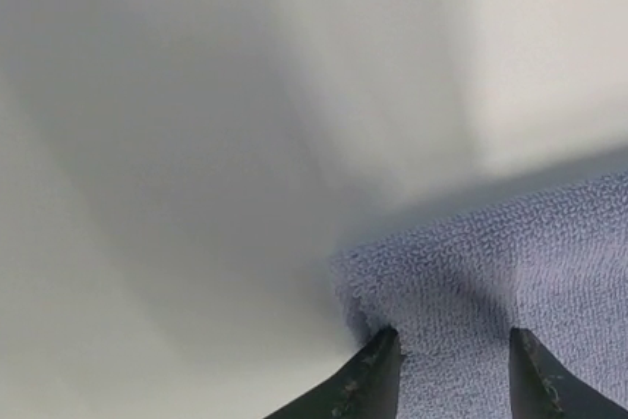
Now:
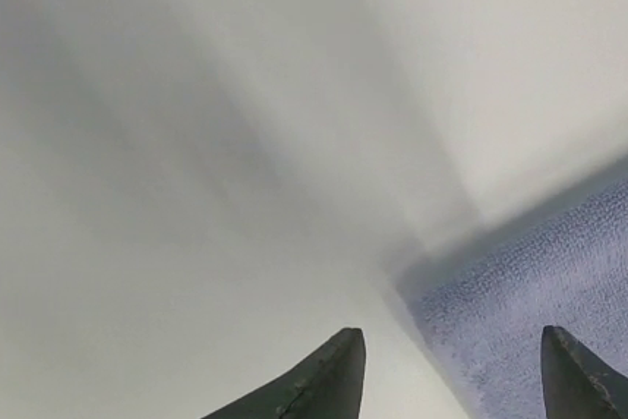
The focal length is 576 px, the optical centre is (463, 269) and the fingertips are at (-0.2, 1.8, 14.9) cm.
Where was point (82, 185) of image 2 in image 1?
out of view
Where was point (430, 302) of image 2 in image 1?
[360, 263]
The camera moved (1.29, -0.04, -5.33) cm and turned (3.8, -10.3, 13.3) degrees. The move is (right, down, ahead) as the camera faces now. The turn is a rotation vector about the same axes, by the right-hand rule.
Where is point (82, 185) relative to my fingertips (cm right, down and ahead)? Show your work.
Match in image 1: out of view, so can't triangulate
Estimated depth ≈ 15.7 cm
Right of the camera ≈ -10.6 cm
Down from the camera ≈ -2.3 cm
From the fingertips = (right, down, depth) - fingertips = (-10.6, -2.3, 15.7) - (-0.2, 1.8, 14.9) = (-10.4, -4.1, 0.8) cm
Between the fingers? no
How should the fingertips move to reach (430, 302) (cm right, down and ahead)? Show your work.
Match in image 1: (360, 263)
Lens distortion: small
Without the rotation = (360, 263) rotated by (-3.8, 10.3, -13.3) degrees = (469, 312)
Disparity in x = 469 - 430 = 39 px
Pixels from centre = 469 - 463 = 6 px
Depth = (focal length · move right - pixels from centre · move ahead) / disparity = (576 · 1.29 - 6 · (-5.33)) / 39 = (743.04 - (-31.98)) / 39 = 775.02 / 39 = 19.9 cm
Right of the camera = (x - centre x) · depth / focal length = (430 - 463) · 19.9 / 576 = -1.1 cm
Down from the camera = (y - centre y) · depth / focal length = (302 - 269) · 19.9 / 576 = 1.1 cm
From the fingertips = (right, down, depth) - fingertips = (-1.1, 1.1, 19.9) - (-0.2, 1.8, 14.9) = (-0.9, -0.7, 5.0) cm
Between the fingers? no
